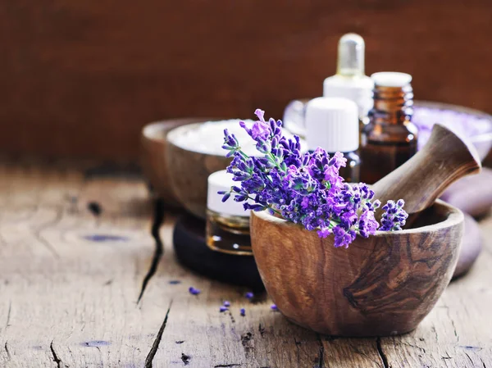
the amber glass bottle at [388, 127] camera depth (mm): 747
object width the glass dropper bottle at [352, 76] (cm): 3
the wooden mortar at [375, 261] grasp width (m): 0.10
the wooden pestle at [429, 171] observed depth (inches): 27
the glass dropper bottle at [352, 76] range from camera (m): 0.81
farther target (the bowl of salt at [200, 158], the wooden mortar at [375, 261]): bowl of salt
